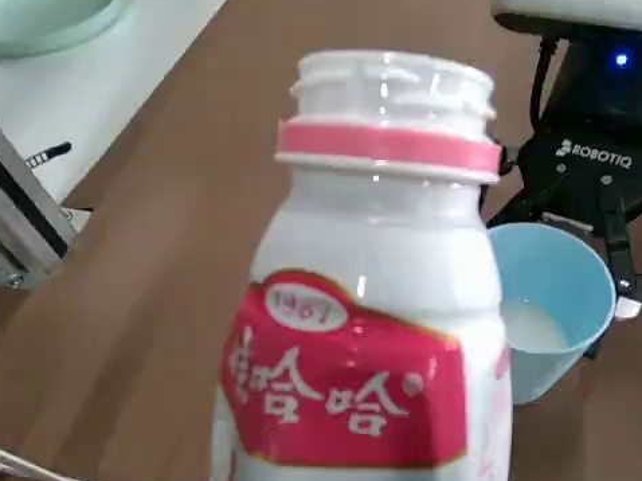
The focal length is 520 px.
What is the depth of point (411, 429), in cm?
7.8
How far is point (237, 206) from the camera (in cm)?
39.4
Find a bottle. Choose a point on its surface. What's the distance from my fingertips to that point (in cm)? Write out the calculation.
Where the fingertips would meet: at (364, 460), depth ~ 15.6 cm
Bottle: at (370, 350), depth ~ 7.7 cm
Ahead = object depth - fingertip depth = 7.7 - 15.6 = -7.9 cm
Right of the fingertips ~ 0.5 cm
Down from the fingertips ~ -4.2 cm
Straight-line distance = sqrt(ahead**2 + right**2 + down**2) = sqrt((-7.9)**2 + 0.5**2 + (-4.2)**2) = 9.0 cm
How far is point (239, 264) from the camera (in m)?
0.362
